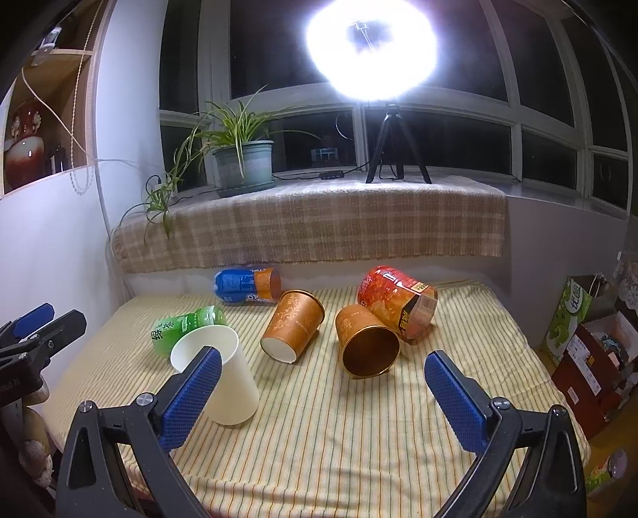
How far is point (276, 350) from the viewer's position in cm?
28.8

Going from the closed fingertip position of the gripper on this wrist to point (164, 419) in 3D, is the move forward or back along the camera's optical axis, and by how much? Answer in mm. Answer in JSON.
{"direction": "back", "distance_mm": 74}

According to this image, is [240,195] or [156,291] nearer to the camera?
[240,195]

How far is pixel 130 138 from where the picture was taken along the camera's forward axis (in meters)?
0.484

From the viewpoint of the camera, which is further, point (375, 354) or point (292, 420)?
point (375, 354)

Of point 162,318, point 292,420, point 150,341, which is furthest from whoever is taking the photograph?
point 162,318

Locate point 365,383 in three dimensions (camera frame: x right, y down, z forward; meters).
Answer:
(0.051, 0.122, 0.254)

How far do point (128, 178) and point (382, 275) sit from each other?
2.367ft

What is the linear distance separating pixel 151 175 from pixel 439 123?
126.8 centimetres

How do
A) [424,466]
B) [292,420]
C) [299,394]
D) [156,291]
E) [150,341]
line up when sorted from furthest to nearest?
[156,291] > [150,341] > [299,394] > [292,420] > [424,466]

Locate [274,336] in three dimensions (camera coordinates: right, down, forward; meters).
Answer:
(-0.053, 0.072, 0.276)

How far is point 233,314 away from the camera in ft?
1.344

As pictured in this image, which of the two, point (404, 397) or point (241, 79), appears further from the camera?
point (241, 79)

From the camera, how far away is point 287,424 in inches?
8.43

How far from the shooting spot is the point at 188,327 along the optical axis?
0.295m

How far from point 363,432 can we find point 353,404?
1.46 inches

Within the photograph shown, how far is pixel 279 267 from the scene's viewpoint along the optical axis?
0.455 meters

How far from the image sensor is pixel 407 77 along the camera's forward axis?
38.4cm

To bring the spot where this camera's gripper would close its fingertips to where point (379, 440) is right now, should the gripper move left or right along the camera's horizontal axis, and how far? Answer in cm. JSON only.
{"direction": "right", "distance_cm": 5.4}

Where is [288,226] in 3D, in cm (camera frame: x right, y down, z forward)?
(-5.4, -8.4, 41.7)

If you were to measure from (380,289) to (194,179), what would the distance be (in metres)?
1.070

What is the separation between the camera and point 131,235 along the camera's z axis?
0.459 metres

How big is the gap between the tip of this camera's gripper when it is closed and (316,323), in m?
0.194

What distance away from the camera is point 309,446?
18.9 cm

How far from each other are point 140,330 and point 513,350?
611 millimetres

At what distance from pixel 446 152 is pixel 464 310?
1.049 m

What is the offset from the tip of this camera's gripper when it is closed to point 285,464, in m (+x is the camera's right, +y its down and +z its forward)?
(-0.032, 0.135, 0.042)
